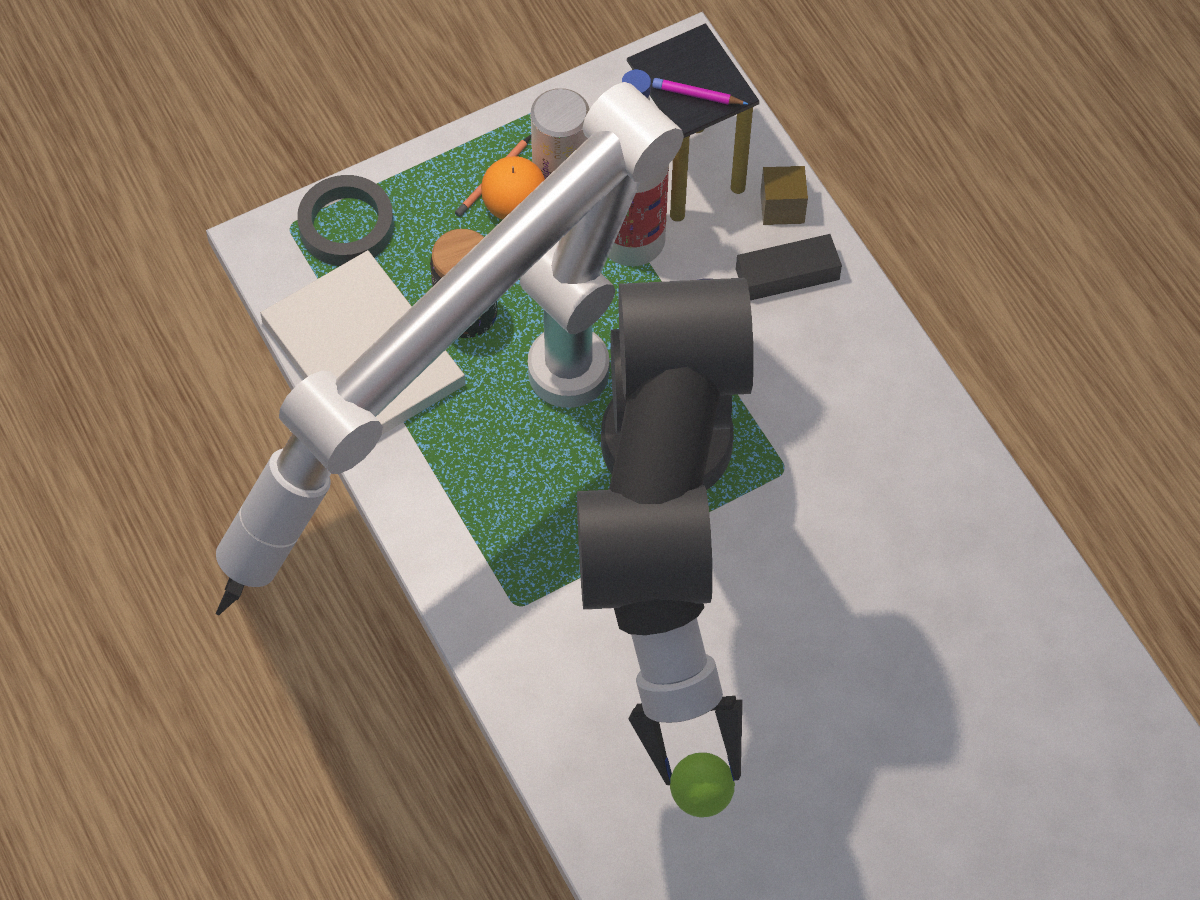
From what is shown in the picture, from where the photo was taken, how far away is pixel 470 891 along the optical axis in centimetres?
343.0

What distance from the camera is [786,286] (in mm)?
2900

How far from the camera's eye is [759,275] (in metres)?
2.885

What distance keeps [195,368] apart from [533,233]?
4.607 ft

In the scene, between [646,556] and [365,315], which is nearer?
[646,556]

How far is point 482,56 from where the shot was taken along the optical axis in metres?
4.062

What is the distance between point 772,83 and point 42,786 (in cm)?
154.7

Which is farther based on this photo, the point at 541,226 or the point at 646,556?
the point at 541,226

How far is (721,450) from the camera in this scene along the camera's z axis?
9.113 feet

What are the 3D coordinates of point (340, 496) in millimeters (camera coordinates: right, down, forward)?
(-371, 67, 3702)

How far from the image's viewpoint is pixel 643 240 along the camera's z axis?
2.881 meters

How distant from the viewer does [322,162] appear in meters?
3.968

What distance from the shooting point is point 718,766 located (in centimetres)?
246.1

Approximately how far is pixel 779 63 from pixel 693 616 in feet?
6.041

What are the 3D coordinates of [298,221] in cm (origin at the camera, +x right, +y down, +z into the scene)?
(-34.1, -25.8, 292.4)

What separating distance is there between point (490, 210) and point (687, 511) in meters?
0.688

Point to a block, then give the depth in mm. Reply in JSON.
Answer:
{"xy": [789, 266], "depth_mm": 2890}

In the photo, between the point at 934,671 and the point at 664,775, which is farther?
the point at 934,671
